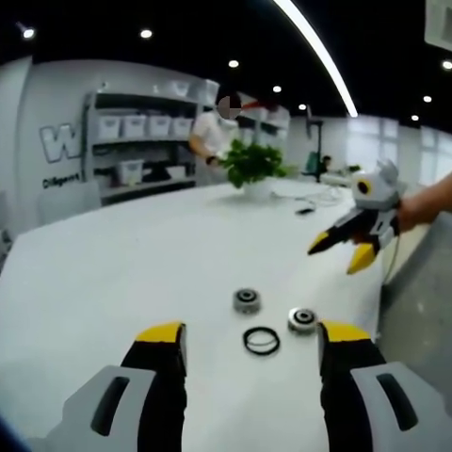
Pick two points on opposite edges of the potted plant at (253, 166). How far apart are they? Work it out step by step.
Actual span ≈ 25.2 cm
Endpoints: (238, 188), (268, 146)
Span in pixels = √((268 - 238)² + (188 - 146)²) = 52 px
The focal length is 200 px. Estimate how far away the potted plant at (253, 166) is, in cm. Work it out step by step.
Depth = focal length · actual span / span in pixels = 200 · 25.2 / 52 = 96.9 cm
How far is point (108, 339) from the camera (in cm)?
19.6
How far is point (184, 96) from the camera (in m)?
2.094
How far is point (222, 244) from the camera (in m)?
0.513
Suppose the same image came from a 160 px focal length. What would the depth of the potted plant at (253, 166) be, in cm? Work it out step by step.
Depth = focal length · actual span / span in pixels = 160 · 25.2 / 52 = 77.5 cm
